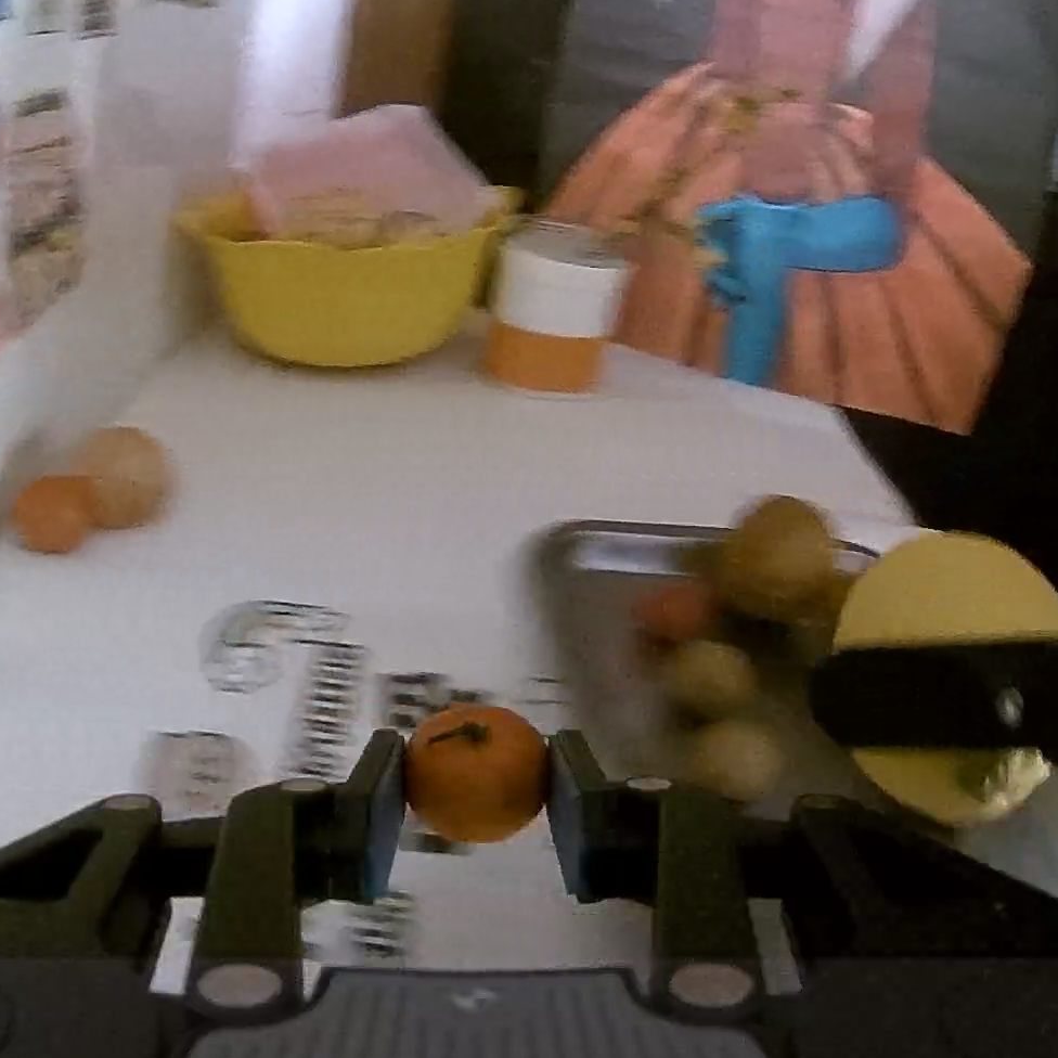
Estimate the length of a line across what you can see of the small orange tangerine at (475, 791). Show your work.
Physical size ≈ 2.7 cm
Endpoints: (473, 843), (479, 704)
Apparent size = √((479 − 473)² + (843 − 704)²) = 139 px
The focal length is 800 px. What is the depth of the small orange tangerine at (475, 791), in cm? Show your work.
Depth = focal length × physical size ÷ apparent size = 800 × 2.7 ÷ 139 = 15.5 cm
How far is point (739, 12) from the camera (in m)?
0.65
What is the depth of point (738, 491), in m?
0.45
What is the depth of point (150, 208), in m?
0.41
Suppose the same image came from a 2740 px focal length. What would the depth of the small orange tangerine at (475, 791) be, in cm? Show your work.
Depth = focal length × physical size ÷ apparent size = 2740 × 2.7 ÷ 139 = 53.2 cm
